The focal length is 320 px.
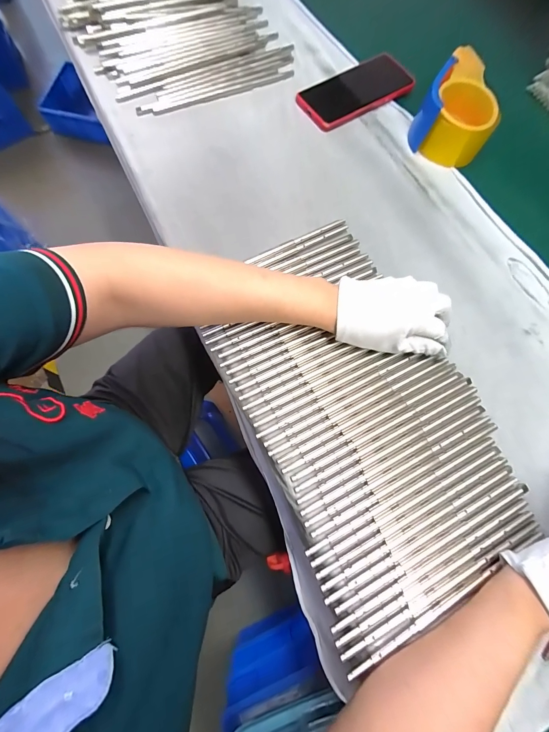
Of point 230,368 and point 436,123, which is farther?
point 436,123

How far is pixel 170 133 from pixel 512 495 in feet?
1.922

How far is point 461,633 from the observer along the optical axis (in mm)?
250

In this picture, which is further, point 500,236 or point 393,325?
point 500,236

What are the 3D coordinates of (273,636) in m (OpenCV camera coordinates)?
(-0.002, 0.672, 0.786)

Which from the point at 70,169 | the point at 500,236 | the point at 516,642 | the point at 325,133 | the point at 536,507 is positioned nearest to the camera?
the point at 516,642

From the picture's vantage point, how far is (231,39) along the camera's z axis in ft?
1.523

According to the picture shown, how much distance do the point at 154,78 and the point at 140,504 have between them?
21.62 inches

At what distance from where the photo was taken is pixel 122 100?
0.440m

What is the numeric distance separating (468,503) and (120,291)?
36.5cm

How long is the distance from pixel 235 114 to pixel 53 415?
45.4 centimetres

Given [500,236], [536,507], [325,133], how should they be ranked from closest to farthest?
1. [536,507]
2. [500,236]
3. [325,133]

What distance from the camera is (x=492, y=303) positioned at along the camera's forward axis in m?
0.363

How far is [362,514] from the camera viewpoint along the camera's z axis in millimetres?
292

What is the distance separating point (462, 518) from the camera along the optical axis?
11.51 inches

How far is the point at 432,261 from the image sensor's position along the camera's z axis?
1.249ft

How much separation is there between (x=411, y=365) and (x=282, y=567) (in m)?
0.324

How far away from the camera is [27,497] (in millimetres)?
173

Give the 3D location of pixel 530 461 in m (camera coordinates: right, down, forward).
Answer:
(0.251, 0.093, 0.310)

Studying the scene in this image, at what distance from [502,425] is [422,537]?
0.458ft

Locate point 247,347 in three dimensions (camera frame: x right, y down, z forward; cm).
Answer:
(-3.0, -2.0, 33.9)

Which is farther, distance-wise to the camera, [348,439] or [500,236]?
[500,236]

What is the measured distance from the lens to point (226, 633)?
88.0 cm
